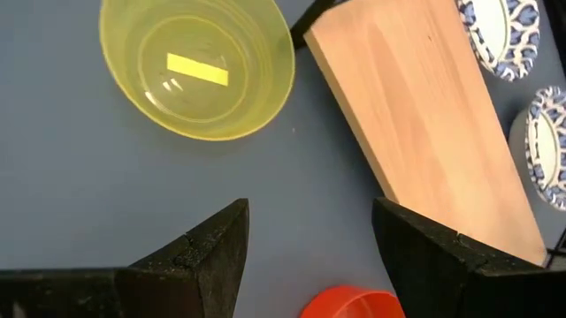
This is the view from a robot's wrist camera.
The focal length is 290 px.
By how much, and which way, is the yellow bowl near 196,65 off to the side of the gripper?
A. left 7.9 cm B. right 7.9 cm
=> A.
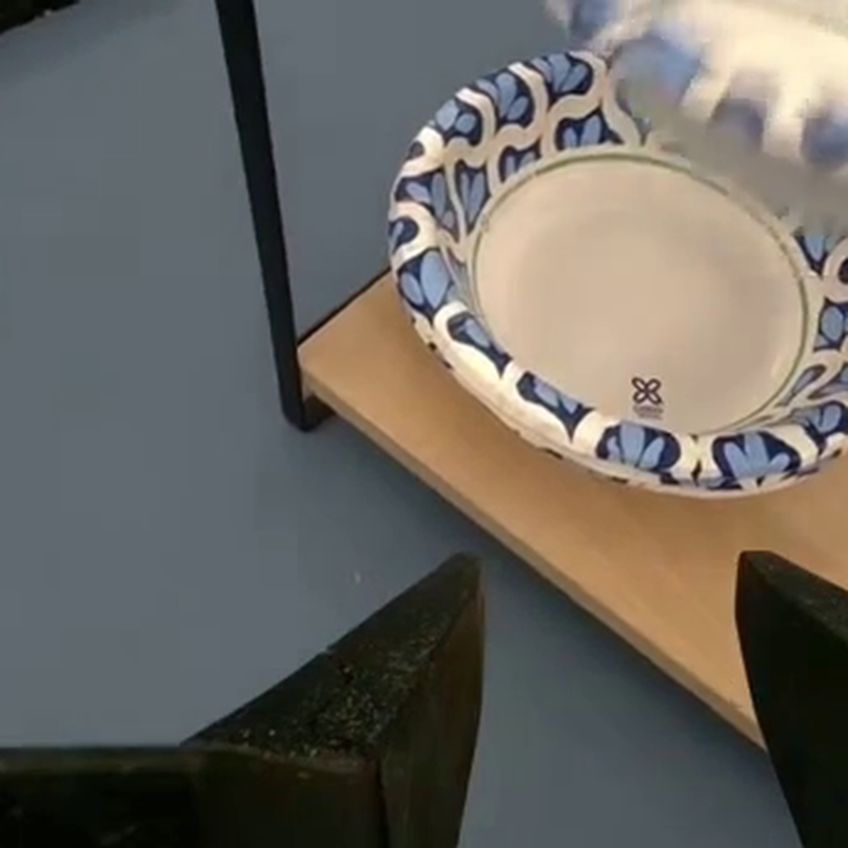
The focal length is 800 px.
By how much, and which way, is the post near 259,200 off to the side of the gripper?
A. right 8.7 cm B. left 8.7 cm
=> B.
